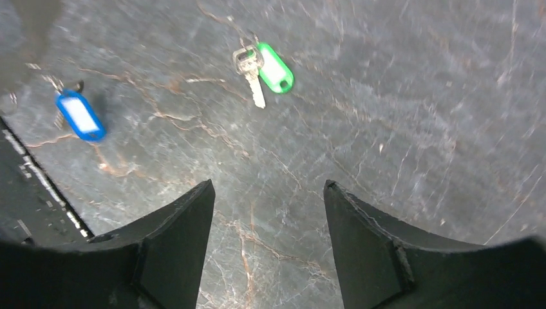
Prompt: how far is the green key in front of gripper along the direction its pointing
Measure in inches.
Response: about 5in

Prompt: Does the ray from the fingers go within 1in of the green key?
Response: yes

